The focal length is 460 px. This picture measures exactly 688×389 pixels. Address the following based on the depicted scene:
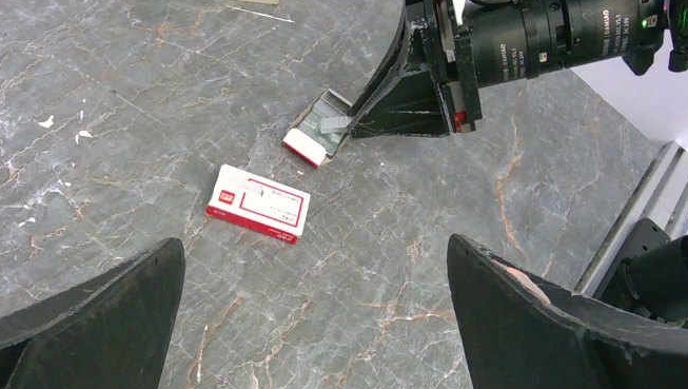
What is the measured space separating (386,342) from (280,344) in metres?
0.075

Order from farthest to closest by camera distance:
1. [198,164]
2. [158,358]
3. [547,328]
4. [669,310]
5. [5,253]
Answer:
[669,310], [198,164], [5,253], [158,358], [547,328]

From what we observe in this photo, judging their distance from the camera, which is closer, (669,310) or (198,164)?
(198,164)

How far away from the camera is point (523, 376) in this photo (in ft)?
0.319

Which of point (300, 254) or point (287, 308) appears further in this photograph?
point (300, 254)

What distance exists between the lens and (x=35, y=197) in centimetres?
27.3

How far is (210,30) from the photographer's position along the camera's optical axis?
40.9 centimetres

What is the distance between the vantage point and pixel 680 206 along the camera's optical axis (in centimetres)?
56.0

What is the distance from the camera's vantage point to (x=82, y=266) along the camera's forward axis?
10.39 inches

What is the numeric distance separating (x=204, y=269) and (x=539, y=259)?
29.5 cm

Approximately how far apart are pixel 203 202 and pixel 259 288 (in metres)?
0.072

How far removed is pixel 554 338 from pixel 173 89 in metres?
0.343

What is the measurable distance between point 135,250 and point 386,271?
0.178m

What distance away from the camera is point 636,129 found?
62.4 centimetres

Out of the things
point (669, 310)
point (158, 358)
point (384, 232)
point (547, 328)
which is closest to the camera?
point (547, 328)

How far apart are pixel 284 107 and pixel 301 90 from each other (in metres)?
0.029

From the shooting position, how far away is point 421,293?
350 mm

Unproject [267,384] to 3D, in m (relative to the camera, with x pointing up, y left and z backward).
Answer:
(-0.114, 0.047, -0.272)

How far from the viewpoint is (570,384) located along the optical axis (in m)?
0.080

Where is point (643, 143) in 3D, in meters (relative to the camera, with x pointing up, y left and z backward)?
(0.066, -0.388, -0.609)

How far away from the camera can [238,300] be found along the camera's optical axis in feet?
0.955

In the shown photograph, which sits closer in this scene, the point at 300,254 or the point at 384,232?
the point at 300,254

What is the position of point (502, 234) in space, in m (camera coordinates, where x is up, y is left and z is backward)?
(-0.036, -0.141, -0.417)
